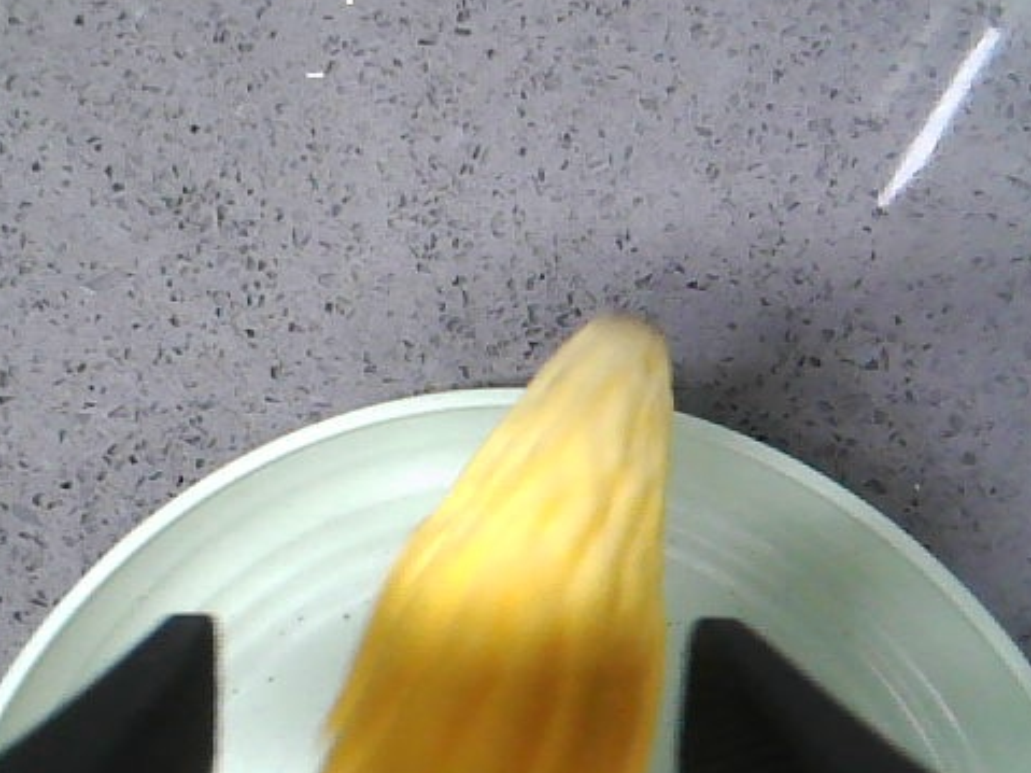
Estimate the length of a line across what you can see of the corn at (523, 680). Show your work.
True size ~ 3.9 cm
Endpoints: (368, 626), (653, 725)
Size in pixels = sqrt((653 - 368)**2 + (725 - 626)**2) = 302 px
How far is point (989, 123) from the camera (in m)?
0.23
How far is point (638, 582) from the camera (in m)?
0.15
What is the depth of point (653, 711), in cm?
14.2
